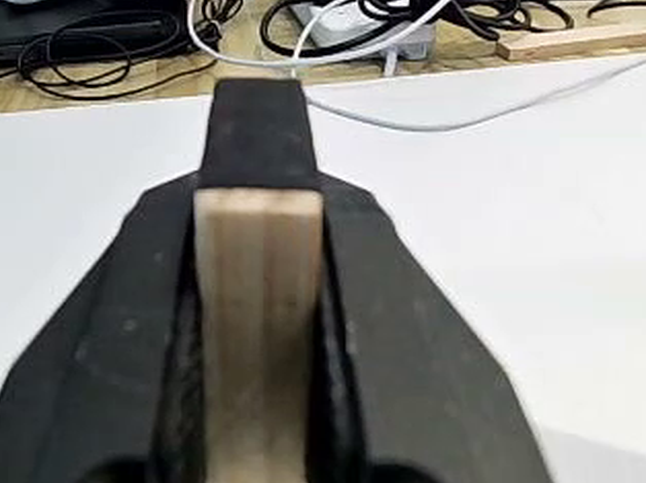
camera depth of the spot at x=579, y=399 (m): 0.215
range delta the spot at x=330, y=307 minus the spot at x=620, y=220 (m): -0.226
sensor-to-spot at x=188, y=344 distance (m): 0.064
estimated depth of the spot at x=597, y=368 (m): 0.226
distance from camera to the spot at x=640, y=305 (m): 0.251
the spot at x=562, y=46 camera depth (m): 0.476
